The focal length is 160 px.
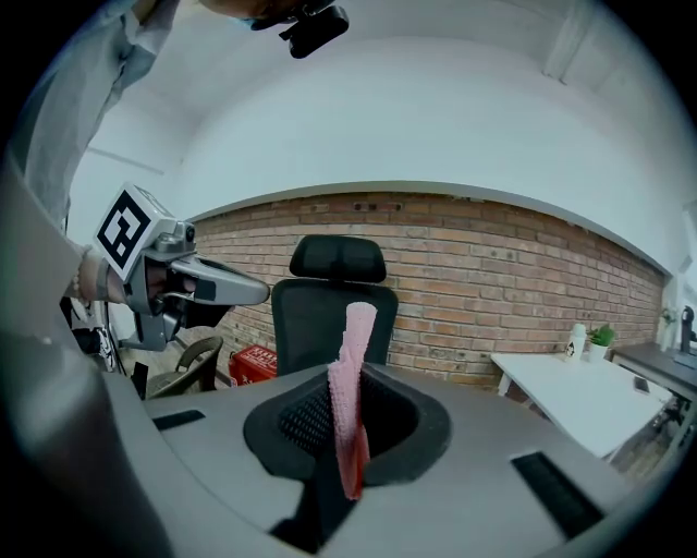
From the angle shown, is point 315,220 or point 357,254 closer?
point 357,254

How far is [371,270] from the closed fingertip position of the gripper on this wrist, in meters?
0.554

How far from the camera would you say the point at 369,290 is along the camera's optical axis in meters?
0.743

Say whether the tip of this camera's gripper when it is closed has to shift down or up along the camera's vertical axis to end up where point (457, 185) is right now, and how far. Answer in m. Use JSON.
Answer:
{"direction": "up", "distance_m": 0.437}

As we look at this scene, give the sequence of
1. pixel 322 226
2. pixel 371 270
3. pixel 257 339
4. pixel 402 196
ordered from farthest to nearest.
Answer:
pixel 257 339
pixel 322 226
pixel 402 196
pixel 371 270

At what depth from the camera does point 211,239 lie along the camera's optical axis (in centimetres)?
124.0

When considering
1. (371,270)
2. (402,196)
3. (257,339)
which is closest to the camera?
(371,270)

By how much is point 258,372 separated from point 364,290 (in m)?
0.715

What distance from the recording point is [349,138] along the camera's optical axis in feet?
2.157

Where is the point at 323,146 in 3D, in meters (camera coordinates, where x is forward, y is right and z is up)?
(0.694, -0.140, 0.673)

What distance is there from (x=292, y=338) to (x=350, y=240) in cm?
47.6

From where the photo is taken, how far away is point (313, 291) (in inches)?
27.84

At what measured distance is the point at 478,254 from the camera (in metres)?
0.641

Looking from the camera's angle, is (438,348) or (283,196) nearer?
(438,348)

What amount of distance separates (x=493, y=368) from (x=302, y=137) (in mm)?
1580

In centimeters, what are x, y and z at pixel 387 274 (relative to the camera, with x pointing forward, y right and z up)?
(76.8, 17.0, 2.1)

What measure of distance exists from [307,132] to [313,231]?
0.581m

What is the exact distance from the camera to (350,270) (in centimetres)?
66.1

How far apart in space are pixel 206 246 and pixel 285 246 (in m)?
1.070

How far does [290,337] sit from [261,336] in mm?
535

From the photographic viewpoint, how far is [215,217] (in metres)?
1.237

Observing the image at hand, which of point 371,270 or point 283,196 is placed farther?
point 283,196

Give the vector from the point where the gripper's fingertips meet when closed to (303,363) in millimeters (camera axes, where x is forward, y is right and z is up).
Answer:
(509, -192, -298)

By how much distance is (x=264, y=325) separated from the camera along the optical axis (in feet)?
3.270

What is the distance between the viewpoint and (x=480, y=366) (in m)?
0.612

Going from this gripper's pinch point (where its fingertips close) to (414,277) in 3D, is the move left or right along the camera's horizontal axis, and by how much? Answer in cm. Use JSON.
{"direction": "right", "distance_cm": 29.9}

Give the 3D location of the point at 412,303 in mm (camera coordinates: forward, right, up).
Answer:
(729, 283, -117)
